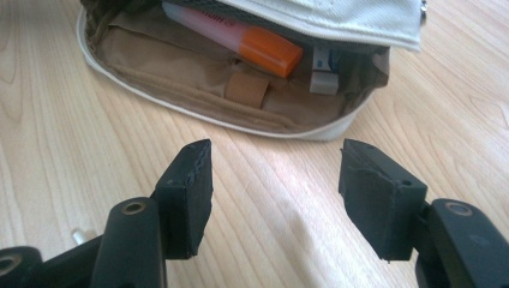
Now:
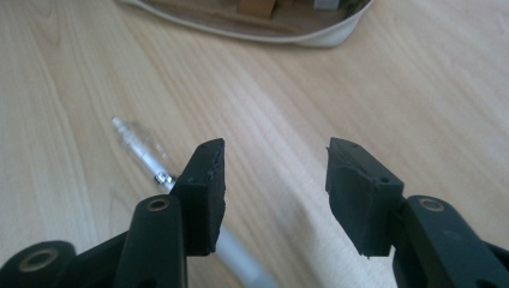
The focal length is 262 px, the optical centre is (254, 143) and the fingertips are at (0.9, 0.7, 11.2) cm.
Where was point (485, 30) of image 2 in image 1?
[490, 124]
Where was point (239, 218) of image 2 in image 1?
out of view
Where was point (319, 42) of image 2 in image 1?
[314, 138]
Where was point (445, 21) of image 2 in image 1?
[448, 109]
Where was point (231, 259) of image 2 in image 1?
out of view
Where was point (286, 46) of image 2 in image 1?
[277, 139]
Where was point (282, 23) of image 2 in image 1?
[275, 113]
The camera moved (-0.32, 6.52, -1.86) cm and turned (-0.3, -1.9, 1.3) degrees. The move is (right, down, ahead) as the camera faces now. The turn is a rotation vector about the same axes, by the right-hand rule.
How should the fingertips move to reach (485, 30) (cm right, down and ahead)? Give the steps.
Same point in image 1: (490, 124)
Lens distortion: small
Corrected for the turn = (490, 124) rotated by (0.3, 1.9, -1.3) degrees = (506, 116)
Disparity in y = 116 − 30 = 86 px
Pixels from centre = 116 − 143 = -27 px
Depth = (focal length × move down − pixels from centre × move ahead) ÷ disparity = (262 × 6.52 − (-27) × (-1.86)) ÷ 86 = (1708.24 − 50.22) ÷ 86 = 1658.02 ÷ 86 = 19.3 cm
Right of the camera ≈ 17.2 cm
Down from the camera ≈ -8.4 cm
From the fingertips = (right, down, depth) − fingertips = (17.2, -8.4, 19.3) − (0.9, 0.7, 11.2) = (16.3, -9.1, 8.1) cm
Is that point where the fingertips would close? no
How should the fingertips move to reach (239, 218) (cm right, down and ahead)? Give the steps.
Same point in image 1: out of view, so can't triangulate
Estimated depth ≈ 13.9 cm
Right of the camera = (x − centre x) × depth ÷ focal length = (239 − 254) × 13.9 ÷ 262 = -0.8 cm
Down from the camera = (y − centre y) × depth ÷ focal length = (218 − 143) × 13.9 ÷ 262 = 4.0 cm
From the fingertips = (right, down, depth) − fingertips = (-0.8, 4.0, 13.9) − (0.9, 0.7, 11.2) = (-1.7, 3.3, 2.7) cm
Is that point where the fingertips would close? no
